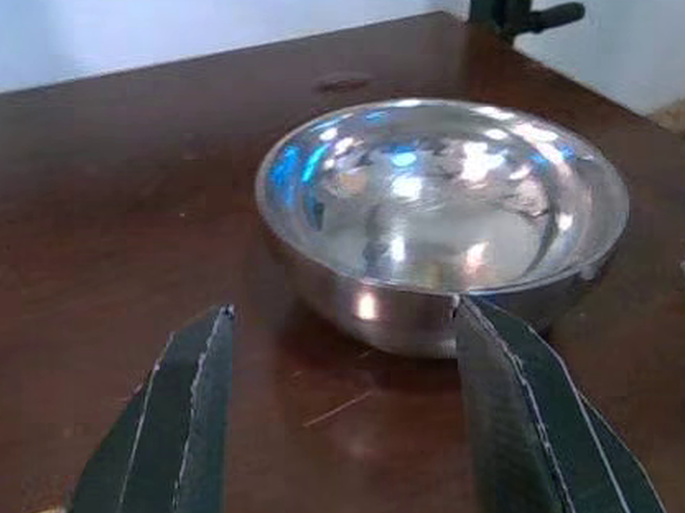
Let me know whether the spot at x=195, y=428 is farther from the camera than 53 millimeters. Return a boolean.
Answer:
True
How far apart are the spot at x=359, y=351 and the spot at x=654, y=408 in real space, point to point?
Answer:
122 millimeters.
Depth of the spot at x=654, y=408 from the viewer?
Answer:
283 millimeters.
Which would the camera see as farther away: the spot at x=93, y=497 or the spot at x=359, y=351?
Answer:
The spot at x=359, y=351.
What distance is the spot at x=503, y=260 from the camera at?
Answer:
327 millimeters.
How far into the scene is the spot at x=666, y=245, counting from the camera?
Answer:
367 millimeters.
